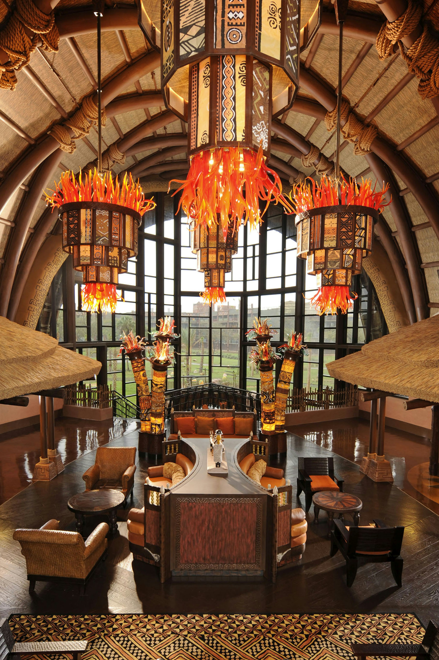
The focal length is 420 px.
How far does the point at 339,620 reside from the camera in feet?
14.3

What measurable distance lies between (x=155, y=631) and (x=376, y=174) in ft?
29.4

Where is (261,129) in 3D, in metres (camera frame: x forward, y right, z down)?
(1.77, 0.17, -0.80)

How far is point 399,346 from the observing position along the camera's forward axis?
6742 millimetres

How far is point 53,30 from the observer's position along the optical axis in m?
5.07

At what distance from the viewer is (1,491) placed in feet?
25.2

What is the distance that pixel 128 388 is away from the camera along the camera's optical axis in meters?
17.9

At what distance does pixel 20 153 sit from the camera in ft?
26.5

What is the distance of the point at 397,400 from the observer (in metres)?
13.5

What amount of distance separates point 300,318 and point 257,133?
607 inches

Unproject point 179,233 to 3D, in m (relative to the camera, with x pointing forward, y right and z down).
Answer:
(19.79, -1.85, -4.37)

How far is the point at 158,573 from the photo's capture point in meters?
5.21

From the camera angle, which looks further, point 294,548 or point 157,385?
point 157,385

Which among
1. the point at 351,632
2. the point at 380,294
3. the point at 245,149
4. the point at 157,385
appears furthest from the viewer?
the point at 380,294

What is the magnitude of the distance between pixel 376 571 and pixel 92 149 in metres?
10.8

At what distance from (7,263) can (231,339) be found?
11836 millimetres

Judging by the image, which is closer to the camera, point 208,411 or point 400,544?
point 400,544

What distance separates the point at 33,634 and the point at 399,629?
12.5 ft

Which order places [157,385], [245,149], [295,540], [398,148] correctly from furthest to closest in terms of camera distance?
[157,385] → [398,148] → [295,540] → [245,149]

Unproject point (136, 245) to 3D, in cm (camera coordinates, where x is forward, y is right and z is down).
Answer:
(553, -108, -108)

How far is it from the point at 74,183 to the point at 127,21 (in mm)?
2173

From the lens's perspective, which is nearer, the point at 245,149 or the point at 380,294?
the point at 245,149

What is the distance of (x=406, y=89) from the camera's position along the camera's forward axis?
6943 millimetres
